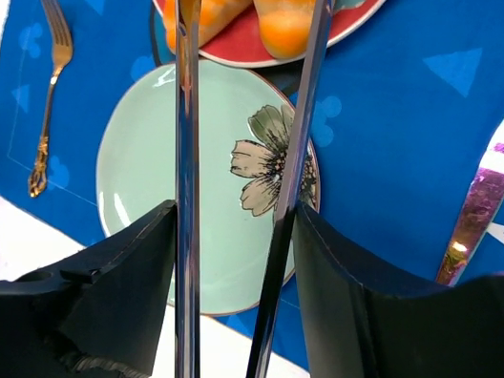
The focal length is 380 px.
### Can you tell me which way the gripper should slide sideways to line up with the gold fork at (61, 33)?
Left

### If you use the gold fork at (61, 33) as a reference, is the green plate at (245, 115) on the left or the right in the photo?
Right

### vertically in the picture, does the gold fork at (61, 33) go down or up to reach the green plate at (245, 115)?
Down

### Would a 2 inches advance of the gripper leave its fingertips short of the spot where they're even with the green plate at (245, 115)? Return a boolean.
True

